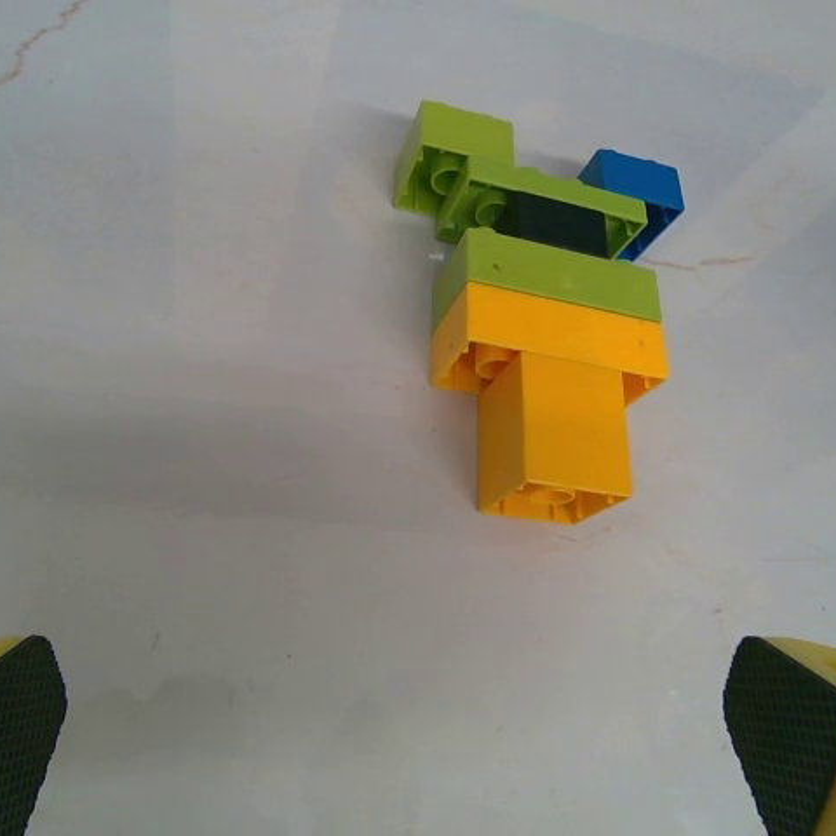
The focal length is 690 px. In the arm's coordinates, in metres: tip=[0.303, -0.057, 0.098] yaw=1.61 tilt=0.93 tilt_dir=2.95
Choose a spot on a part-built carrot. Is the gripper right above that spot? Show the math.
Part-built carrot: at (547, 375)
Going straight down, the gripper lands at: (296, 704)
Error right in the image ≈ 0.060 m
Error up in the image ≈ 0.082 m
Image right, in the arm's axes = (cos(yaw), sin(yaw)) = (cos(1.61), sin(1.61)) = (-0.039, 0.999)
Image up, in the arm's axes = (-sin(yaw), cos(yaw)) = (-0.999, -0.039)
Move = error right · image right + error up · image up = 0.060 · (-0.039, 0.999) + 0.082 · (-0.999, -0.039) = (-0.084, 0.057) m
New position = tip + move = (0.303, -0.057) + (-0.084, 0.057) = (0.219, 0.000) m
Length of the move = √((-0.084)² + 0.057²) = 0.102 m
Lined up (within 0.02 m)? 0.102 ≥ 0.02, so no
